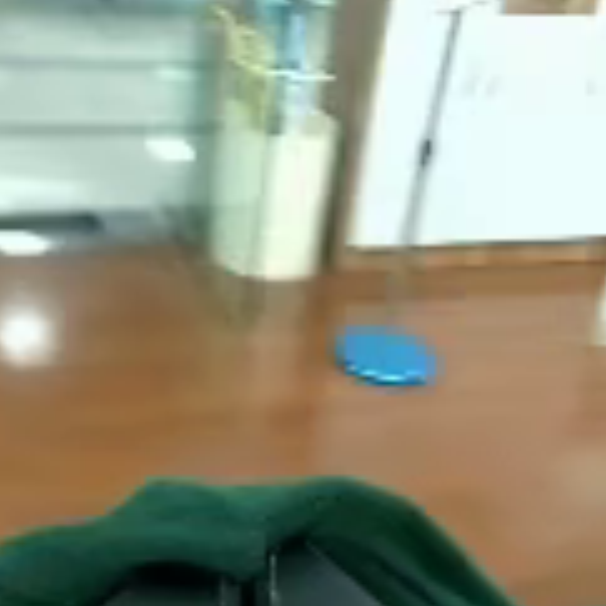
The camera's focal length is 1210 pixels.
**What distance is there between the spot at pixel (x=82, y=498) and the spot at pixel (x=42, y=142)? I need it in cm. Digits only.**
61

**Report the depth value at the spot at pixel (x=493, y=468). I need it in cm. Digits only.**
124

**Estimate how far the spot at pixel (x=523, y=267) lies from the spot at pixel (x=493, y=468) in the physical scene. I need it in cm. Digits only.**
51

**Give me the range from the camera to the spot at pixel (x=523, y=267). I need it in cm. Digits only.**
169

